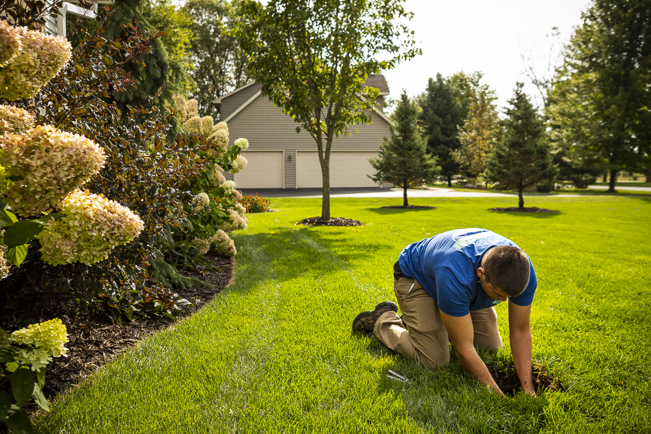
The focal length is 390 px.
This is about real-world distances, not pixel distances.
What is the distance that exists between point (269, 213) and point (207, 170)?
321 inches

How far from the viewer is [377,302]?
13.5 feet

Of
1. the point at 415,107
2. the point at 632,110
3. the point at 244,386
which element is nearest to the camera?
the point at 244,386

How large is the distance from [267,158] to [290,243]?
682 inches

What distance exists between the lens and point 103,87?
2.79 metres

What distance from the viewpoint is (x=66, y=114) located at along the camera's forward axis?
2.56 m

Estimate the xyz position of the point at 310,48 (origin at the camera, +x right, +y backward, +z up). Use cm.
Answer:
(-38, -1016, 441)

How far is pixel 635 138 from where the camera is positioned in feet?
79.8

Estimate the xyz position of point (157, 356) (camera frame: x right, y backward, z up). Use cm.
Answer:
(-126, -290, -104)

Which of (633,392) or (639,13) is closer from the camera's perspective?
(633,392)

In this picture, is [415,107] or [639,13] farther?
[639,13]

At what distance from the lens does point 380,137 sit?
24.2 metres

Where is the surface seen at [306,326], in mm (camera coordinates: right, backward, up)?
(-168, -3516, -991)

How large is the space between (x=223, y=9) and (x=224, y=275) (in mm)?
31099

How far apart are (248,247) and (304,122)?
16.6 feet

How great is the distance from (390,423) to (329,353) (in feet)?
2.90

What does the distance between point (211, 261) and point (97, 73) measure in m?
3.26

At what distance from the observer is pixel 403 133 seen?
52.7ft

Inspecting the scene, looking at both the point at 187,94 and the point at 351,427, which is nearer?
the point at 351,427

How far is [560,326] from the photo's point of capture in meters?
3.57

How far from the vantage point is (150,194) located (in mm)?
3133

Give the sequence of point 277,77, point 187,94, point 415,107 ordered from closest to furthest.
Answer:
1. point 187,94
2. point 277,77
3. point 415,107

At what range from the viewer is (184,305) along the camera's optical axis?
4.03 meters
